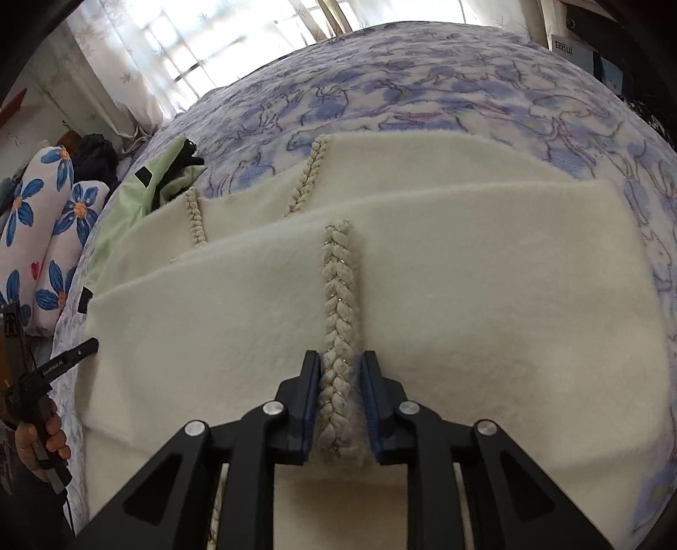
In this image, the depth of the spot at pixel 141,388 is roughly 15.4 cm.
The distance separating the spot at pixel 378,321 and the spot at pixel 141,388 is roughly 19.3 cm.
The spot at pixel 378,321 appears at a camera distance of 13.2 cm.
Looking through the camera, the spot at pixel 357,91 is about 29.2 cm away.
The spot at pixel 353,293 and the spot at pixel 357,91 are 33.1 cm apart.
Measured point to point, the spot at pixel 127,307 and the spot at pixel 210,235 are 11.8 cm apart.
